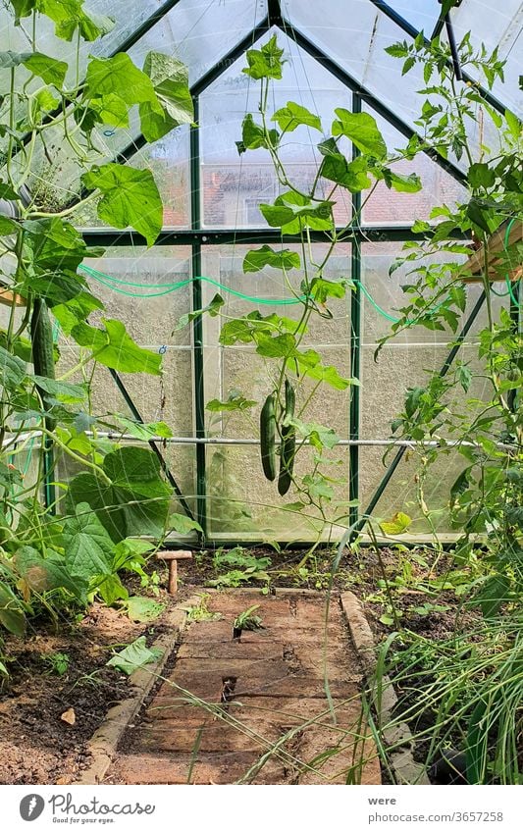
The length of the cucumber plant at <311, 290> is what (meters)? roughly 1.81m
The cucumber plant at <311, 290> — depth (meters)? roughly 3.40m
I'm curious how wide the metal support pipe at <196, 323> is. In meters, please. roughly 0.04m
